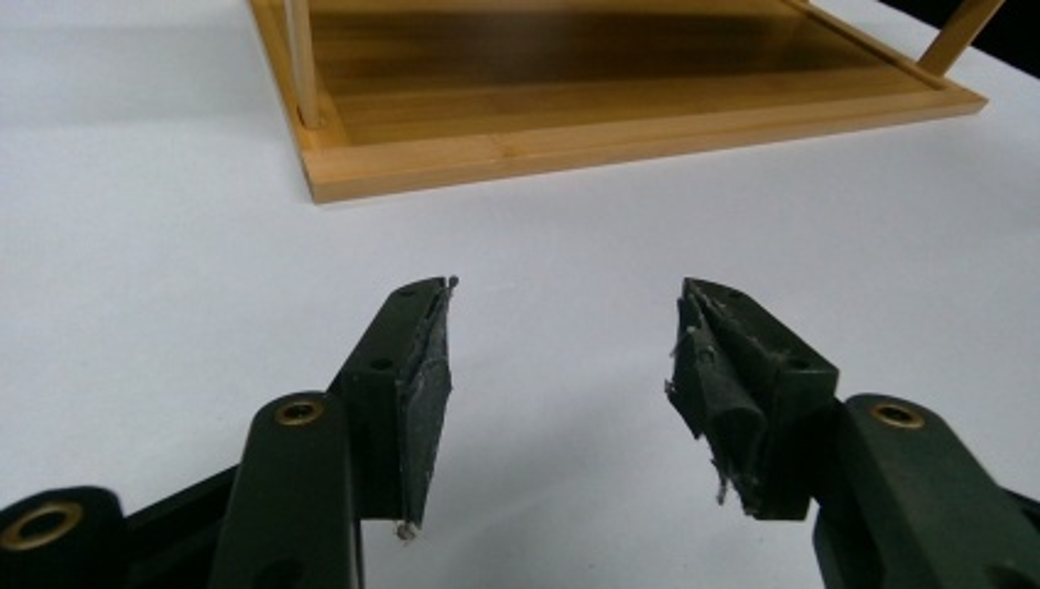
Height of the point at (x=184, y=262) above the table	0 mm
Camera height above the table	133 mm
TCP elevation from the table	48 mm
